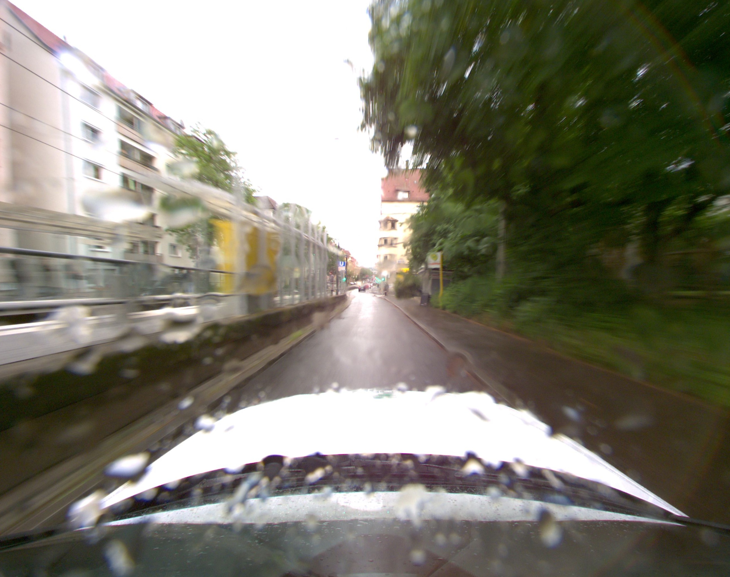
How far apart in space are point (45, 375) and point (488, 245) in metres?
13.9

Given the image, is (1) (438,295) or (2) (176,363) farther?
(1) (438,295)

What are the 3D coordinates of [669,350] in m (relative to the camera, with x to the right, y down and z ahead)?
(4.49, 0.93, 4.10)

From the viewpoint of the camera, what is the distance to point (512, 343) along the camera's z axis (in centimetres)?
666

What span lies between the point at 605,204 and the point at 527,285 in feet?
10.7

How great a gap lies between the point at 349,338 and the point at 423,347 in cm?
220

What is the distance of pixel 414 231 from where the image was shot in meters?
19.3

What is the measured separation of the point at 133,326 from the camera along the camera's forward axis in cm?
356

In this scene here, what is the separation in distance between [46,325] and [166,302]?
44.9ft

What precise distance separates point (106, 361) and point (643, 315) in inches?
324

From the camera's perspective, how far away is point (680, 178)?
4060mm

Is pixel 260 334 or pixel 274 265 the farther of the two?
pixel 274 265

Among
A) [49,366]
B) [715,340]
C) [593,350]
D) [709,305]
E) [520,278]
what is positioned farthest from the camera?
[520,278]

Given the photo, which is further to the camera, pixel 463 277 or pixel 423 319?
pixel 463 277

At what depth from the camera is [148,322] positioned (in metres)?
3.95

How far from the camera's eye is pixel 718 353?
3649 millimetres

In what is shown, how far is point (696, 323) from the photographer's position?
4294mm

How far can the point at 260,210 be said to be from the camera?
6624mm

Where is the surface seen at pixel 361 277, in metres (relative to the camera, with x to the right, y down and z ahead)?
(-1.69, -1.91, 53.67)

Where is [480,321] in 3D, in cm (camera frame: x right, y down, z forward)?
(408, 128, 1013)

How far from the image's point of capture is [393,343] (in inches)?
285

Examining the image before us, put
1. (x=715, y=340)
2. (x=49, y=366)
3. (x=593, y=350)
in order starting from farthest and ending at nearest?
(x=593, y=350) > (x=715, y=340) > (x=49, y=366)

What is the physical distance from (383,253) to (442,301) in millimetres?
36344
